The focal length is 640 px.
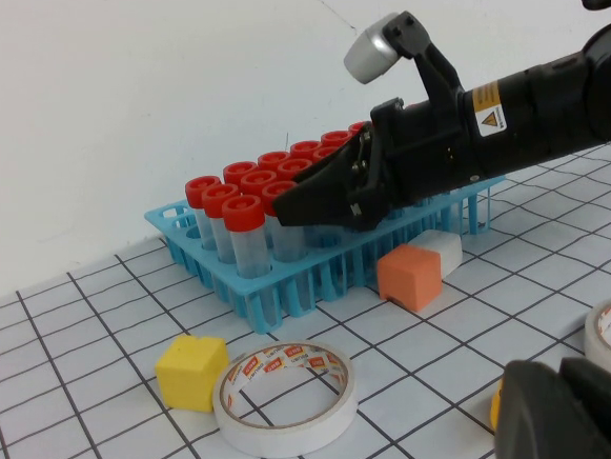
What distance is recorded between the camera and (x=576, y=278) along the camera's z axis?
1.659 feet

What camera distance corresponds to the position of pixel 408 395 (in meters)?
0.408

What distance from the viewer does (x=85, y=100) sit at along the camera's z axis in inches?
24.22

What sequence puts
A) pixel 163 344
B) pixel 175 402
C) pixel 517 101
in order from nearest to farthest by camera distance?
pixel 517 101 < pixel 175 402 < pixel 163 344

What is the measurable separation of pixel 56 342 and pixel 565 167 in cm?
54.9

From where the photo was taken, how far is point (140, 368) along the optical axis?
478 mm

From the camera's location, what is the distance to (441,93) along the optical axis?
15.56 inches

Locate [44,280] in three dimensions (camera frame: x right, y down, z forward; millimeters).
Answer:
(-259, 51, 640)

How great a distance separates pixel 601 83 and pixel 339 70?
433mm

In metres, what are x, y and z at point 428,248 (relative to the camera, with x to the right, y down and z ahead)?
(0.100, 0.016, 0.518)

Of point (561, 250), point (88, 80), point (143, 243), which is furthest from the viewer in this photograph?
point (143, 243)

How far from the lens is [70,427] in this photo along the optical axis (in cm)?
42.7

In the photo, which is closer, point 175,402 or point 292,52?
point 175,402

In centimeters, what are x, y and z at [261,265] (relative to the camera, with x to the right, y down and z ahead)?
(-3.3, 2.7, 47.4)

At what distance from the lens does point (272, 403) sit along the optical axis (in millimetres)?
418

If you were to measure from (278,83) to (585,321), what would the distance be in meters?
0.422

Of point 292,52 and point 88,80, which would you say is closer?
point 88,80

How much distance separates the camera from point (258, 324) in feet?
1.616

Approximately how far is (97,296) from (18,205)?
0.116 metres

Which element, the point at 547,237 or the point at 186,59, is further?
the point at 186,59

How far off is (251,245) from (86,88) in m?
0.267

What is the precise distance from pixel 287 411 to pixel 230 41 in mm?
419

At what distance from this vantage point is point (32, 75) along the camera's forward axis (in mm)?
583
